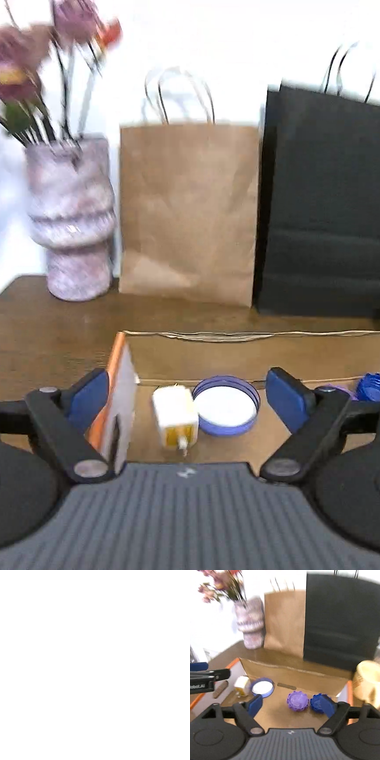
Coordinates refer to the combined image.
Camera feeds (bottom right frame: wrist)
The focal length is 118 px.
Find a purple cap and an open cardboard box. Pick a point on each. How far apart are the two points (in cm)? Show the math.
Purple cap: at (298, 700), depth ≈ 27.9 cm
Open cardboard box: at (291, 671), depth ≈ 31.0 cm
Offset in the image plane ≈ 7.2 cm
Depth offset = 31.0 − 27.9 = 3.1 cm
Total distance = √(offset in the image plane² + depth offset²) = √(7.2² + 3.1²) = 7.8 cm
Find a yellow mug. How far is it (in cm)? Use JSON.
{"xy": [370, 681], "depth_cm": 24.7}
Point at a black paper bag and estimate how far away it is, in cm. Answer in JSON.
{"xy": [342, 621], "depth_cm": 31.7}
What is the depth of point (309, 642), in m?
0.410
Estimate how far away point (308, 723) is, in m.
0.251
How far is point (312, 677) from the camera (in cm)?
29.5
